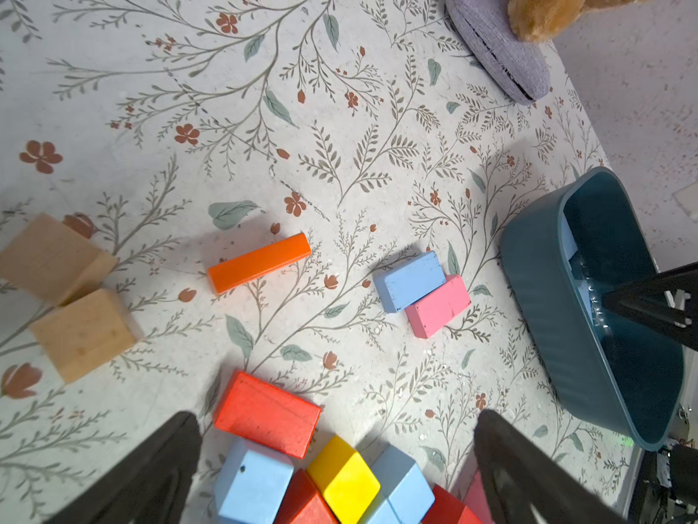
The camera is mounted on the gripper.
Left/right direction to push the pink brick seen at (439,306) to the teal tub seen at (547,318): right.
Best lateral move for the gripper to clear the orange brick seen at (257,263): right.
Along the camera's depth axis, the orange brick seen at (257,263) relative to the teal tub seen at (547,318) is closer.
